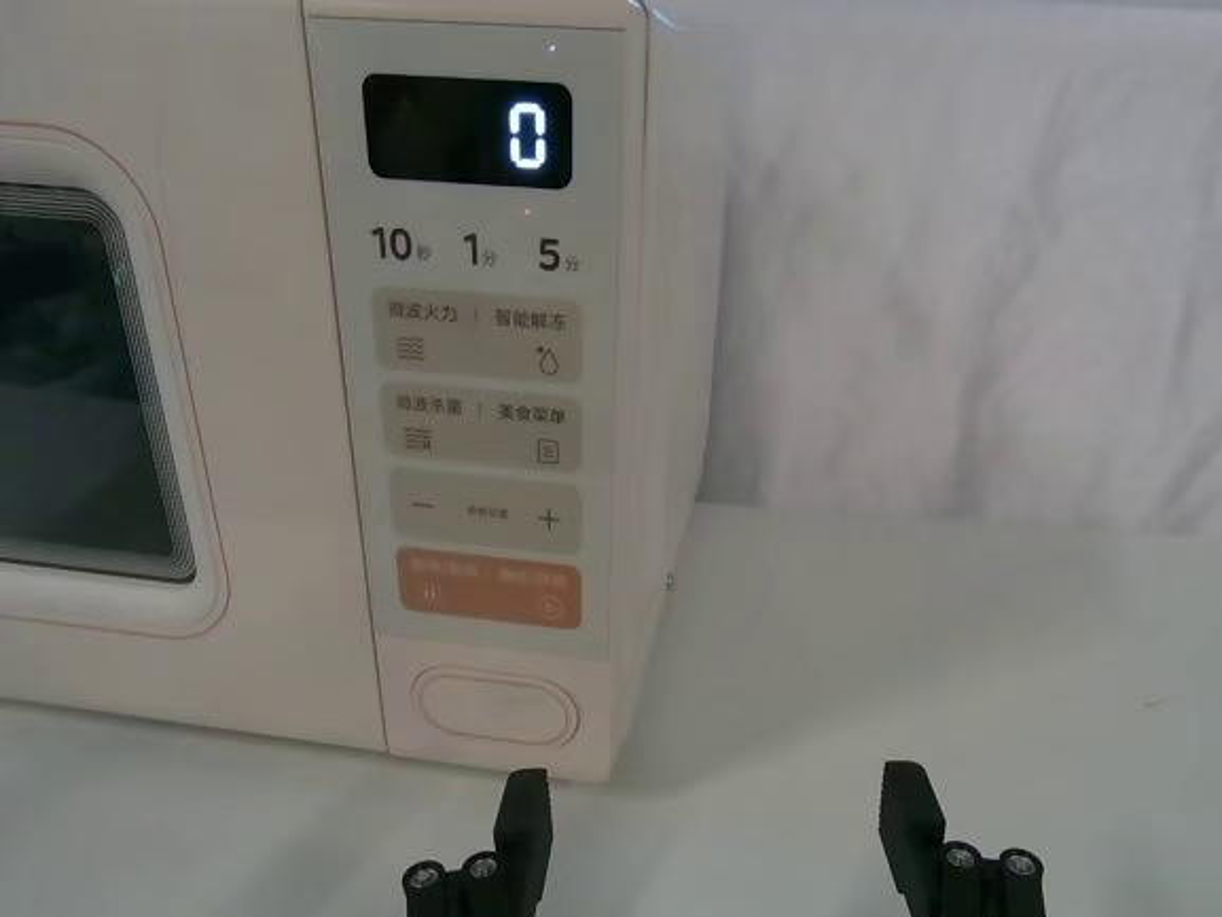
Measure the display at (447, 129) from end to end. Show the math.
Real size ≈ 5.2 cm
Edges: (367, 126), (570, 136)
Size in the image = √((570 − 367)² + (136 − 126)²) = 203 px
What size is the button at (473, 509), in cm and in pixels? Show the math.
Real size ≈ 5.8 cm
Edges: (392, 501), (580, 521)
Size in the image = √((580 − 392)² + (521 − 501)²) = 189 px
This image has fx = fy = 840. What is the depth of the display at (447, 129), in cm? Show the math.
Distance = focal length × real size ÷ size in the image = 840 × 5.2 ÷ 203 = 21.5 cm
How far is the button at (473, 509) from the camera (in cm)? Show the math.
Distance = focal length × real size ÷ size in the image = 840 × 5.8 ÷ 189 = 25.8 cm
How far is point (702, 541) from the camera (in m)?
0.49
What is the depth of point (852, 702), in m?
0.36
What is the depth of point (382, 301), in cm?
22.5
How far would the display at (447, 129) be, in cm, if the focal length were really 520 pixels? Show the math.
Distance = focal length × real size ÷ size in the image = 520 × 5.2 ÷ 203 = 13.3 cm
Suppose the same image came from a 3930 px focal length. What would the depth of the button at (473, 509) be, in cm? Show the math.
Distance = focal length × real size ÷ size in the image = 3930 × 5.8 ÷ 189 = 120.6 cm
